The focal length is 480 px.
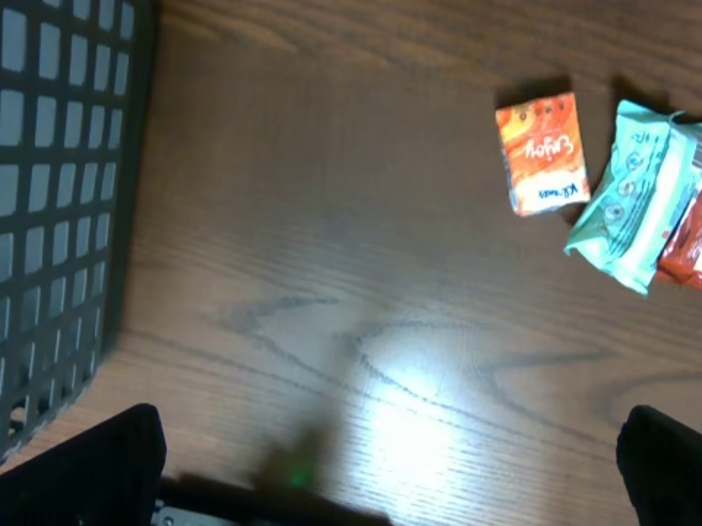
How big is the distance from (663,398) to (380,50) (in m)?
0.347

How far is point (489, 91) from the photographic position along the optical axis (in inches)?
13.28

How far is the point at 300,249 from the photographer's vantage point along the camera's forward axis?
1.260 feet

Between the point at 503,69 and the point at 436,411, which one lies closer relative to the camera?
the point at 503,69

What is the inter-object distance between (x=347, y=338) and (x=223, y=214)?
0.141 meters

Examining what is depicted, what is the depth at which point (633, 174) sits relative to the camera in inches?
12.39

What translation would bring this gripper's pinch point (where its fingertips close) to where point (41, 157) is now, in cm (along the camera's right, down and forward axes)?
(-17.6, -9.2, 17.9)

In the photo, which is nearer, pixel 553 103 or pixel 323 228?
pixel 553 103

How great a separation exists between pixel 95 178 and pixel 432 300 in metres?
0.253

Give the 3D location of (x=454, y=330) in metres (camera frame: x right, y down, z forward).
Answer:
(0.083, 0.054, 0.375)

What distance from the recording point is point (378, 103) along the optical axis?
0.353 m

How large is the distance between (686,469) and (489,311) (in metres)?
0.302

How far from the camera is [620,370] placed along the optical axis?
358mm

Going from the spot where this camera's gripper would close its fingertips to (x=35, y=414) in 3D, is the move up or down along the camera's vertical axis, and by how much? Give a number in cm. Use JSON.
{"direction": "down", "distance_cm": 6.6}

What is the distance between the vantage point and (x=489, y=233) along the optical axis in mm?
356

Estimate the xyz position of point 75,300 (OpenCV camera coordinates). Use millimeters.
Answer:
(-190, 26, 343)

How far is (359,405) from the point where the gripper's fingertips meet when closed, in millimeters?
318

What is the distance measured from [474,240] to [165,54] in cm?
27.6

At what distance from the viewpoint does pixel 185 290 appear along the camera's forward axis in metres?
0.408

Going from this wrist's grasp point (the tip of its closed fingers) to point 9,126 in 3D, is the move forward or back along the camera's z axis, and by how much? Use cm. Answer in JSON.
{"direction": "forward", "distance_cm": 15.0}

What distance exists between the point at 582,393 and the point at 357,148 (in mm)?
264

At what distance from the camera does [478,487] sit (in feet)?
1.299

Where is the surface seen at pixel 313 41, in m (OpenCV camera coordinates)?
(-0.027, -0.163, 0.353)

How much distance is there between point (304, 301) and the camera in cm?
39.2

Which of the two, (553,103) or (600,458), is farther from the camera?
(600,458)

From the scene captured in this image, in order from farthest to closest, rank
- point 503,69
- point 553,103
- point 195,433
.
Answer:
point 195,433, point 503,69, point 553,103

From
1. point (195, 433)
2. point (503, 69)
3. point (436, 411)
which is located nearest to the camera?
point (503, 69)
